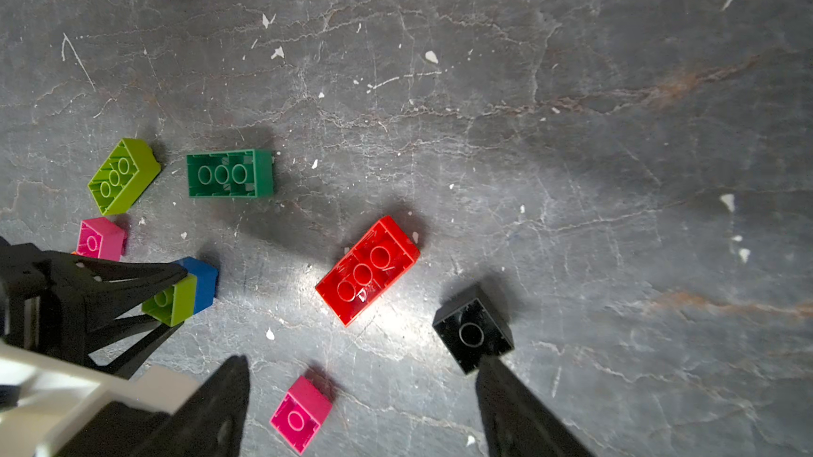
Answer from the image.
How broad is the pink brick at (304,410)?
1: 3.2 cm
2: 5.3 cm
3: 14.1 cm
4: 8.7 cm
1
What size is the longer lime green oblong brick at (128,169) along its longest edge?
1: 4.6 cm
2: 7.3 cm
2
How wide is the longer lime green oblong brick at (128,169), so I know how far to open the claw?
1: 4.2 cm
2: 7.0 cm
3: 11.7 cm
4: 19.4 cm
1
